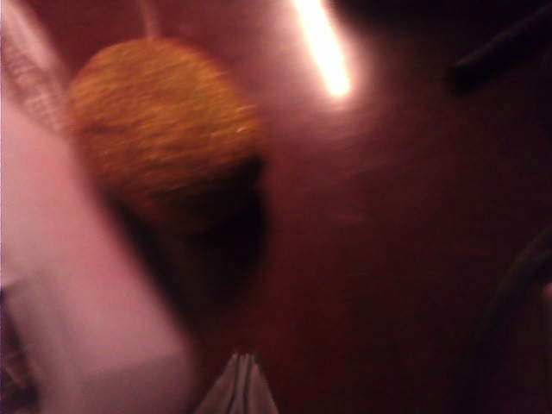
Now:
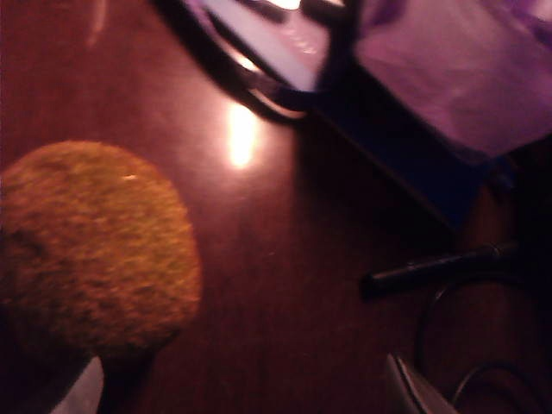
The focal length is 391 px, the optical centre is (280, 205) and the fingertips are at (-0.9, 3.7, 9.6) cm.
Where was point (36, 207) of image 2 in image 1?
[99, 101]
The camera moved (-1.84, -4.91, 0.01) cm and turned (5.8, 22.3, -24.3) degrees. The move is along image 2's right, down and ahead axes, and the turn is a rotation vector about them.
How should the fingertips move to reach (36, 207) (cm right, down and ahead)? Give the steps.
Same point in image 1: (99, 101)
Lens distortion: small
Without the rotation = (99, 101) rotated by (-5.8, -22.3, 24.3) degrees = (-47, 2)
Parallax in y = 2 - 207 = -205 px
Pixels from centre = 2 - 205 = -203 px
Depth = (focal length * move down - pixels from centre * move ahead) / parallax = (391 * (-4.91) - (-203) * 0.01) / (-205) = (-1919.81 - (-2.03)) / (-205) = -1917.78 / (-205) = 9.4 cm
Right of the camera = (x - centre x) * depth / focal length = (36 - 280) * 9.4 / 391 = -5.9 cm
Down from the camera = (y - centre y) * depth / focal length = (207 - 205) * 9.4 / 391 = 0.0 cm
Offset = (right, down, depth) - fingertips = (-5.9, 0.0, 9.4) - (-0.9, 3.7, 9.6) = (-5.0, -3.7, -0.2) cm
Would closing now pinch that exact spot? no
